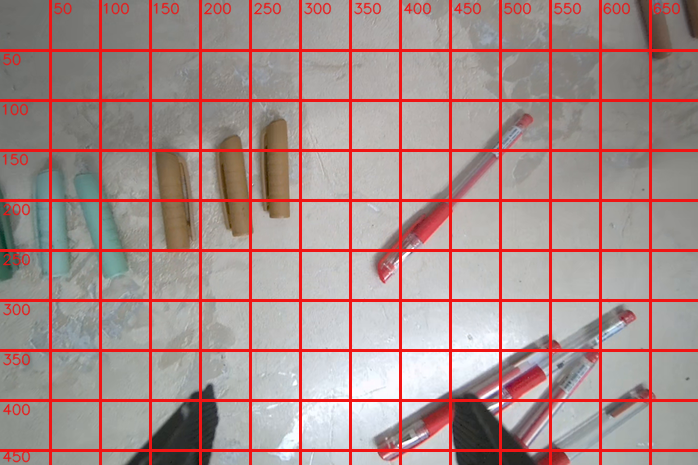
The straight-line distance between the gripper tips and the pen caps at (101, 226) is 0.177 metres.
